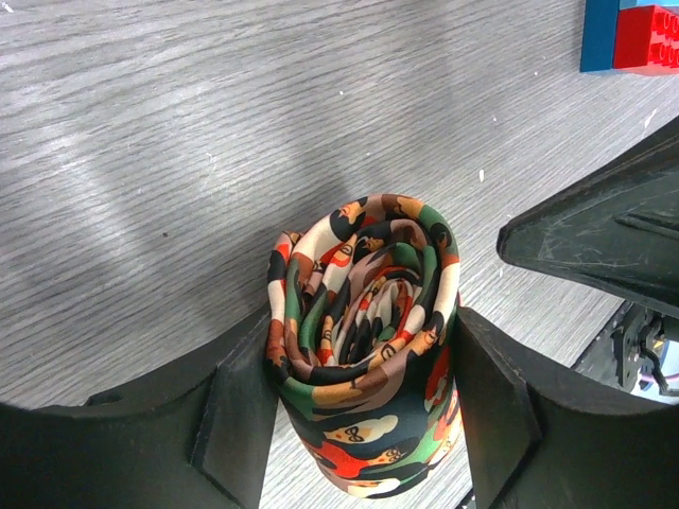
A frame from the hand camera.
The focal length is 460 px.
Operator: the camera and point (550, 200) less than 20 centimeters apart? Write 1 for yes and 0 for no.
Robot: 1
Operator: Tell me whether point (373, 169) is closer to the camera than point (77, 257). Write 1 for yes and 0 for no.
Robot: 0
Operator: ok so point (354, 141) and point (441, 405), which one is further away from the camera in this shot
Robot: point (354, 141)
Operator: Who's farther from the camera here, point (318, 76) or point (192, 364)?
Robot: point (318, 76)
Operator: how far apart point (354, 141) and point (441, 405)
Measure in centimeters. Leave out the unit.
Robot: 10.3
